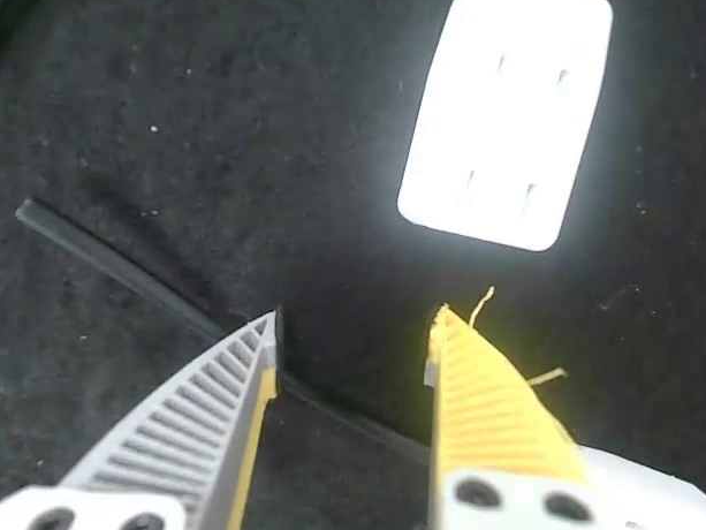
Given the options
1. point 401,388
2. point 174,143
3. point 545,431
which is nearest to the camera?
point 545,431

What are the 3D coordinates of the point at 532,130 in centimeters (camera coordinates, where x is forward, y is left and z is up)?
(10.0, -3.4, 2.5)

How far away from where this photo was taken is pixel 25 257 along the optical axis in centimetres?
11.3

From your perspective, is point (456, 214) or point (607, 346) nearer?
point (456, 214)

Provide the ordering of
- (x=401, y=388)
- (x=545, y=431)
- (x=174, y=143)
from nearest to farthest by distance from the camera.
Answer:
(x=545, y=431) < (x=174, y=143) < (x=401, y=388)

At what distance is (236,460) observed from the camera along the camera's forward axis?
0.296 feet

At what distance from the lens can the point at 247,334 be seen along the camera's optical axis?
4.40 inches

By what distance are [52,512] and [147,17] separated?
0.09 meters

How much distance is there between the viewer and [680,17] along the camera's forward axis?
12.4 centimetres

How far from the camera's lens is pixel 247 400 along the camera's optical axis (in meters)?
0.10

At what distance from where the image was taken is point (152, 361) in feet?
0.40

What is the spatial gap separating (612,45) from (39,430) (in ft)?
0.53

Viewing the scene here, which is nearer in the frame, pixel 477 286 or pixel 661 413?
pixel 477 286

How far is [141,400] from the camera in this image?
0.12m

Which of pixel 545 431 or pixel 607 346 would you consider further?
pixel 607 346

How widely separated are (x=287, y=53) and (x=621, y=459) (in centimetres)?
13.4

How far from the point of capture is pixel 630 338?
0.14m

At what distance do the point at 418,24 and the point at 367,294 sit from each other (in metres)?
0.06

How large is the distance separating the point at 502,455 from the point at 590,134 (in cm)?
8.0

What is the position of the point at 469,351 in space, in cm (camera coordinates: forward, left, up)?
(10.8, -2.4, -1.8)

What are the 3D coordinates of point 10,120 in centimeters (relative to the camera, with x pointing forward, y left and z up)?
(10.6, 7.1, 3.0)

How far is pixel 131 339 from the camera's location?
0.12 metres

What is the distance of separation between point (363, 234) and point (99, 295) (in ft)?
0.20
